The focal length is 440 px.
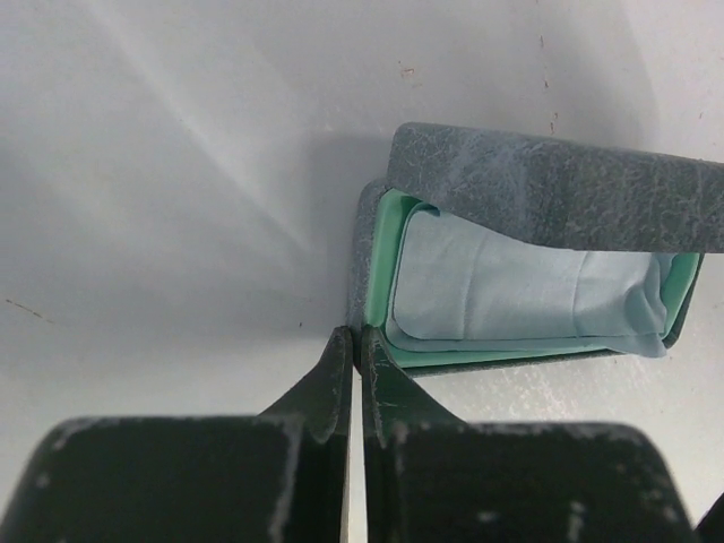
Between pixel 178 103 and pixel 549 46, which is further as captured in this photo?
pixel 549 46

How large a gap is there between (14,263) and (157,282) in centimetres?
3.5

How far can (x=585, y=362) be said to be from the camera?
0.671 ft

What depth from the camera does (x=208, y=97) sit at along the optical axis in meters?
0.123

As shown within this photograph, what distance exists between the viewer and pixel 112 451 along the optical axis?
3.3 cm

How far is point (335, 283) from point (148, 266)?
5.7 cm

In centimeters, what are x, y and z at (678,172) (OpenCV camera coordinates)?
(5.6, -1.8, 7.9)

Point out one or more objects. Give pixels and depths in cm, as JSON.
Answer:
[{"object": "cloth", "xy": [509, 294], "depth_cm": 17.5}]

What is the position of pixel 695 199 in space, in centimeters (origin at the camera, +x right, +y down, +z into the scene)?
(6.1, -1.4, 8.2)

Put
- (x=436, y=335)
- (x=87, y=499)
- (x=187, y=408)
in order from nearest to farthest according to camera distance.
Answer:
(x=87, y=499)
(x=187, y=408)
(x=436, y=335)

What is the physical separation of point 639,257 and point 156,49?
0.201 meters

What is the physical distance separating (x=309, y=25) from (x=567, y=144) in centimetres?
8.9

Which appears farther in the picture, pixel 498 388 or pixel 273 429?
pixel 498 388

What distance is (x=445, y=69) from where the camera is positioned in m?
0.145

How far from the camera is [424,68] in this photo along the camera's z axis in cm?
14.3

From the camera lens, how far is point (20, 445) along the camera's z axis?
0.408 feet

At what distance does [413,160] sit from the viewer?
121mm

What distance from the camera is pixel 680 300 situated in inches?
7.91
